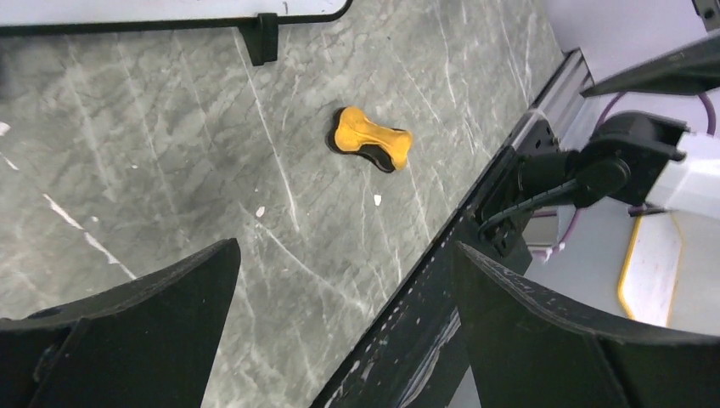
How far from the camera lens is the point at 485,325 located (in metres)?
0.106

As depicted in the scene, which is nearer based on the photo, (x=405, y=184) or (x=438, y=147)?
(x=405, y=184)

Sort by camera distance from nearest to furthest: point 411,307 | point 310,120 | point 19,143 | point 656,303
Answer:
point 19,143 < point 310,120 < point 411,307 < point 656,303

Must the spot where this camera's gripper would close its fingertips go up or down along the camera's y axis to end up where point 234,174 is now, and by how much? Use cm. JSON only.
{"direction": "up", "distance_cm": 3.9}

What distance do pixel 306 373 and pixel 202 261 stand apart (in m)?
0.192

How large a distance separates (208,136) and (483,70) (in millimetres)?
328

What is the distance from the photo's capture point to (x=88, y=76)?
0.207m

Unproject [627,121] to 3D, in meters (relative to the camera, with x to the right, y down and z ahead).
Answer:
(0.257, -0.081, 0.347)

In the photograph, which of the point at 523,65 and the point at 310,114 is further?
the point at 523,65

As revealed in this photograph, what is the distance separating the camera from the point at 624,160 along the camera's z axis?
12.98 inches

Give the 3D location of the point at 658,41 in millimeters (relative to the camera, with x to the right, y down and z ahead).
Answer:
(425, -234, 515)

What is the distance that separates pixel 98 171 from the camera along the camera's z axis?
20.7 centimetres

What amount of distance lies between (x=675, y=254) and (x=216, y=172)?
0.934m

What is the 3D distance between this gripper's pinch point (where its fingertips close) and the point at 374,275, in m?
0.174

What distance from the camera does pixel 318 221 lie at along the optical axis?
0.288 m

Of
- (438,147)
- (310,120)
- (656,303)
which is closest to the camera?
(310,120)

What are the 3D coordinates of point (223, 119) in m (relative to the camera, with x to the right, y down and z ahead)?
(-0.093, -0.059, 0.250)

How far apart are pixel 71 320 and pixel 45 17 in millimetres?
186

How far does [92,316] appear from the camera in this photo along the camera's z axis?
7.3 centimetres

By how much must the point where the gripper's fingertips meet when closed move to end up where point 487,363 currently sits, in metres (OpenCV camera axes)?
(0.043, 0.027, -0.045)

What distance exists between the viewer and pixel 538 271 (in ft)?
1.523

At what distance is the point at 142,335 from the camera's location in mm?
83

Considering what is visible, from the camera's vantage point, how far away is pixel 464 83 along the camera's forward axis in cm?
40.4

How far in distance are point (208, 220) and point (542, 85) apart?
1.574 ft

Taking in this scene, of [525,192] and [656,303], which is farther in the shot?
[656,303]

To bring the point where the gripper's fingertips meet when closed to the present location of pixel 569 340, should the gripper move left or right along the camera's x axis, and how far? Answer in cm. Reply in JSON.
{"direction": "right", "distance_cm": 4.4}
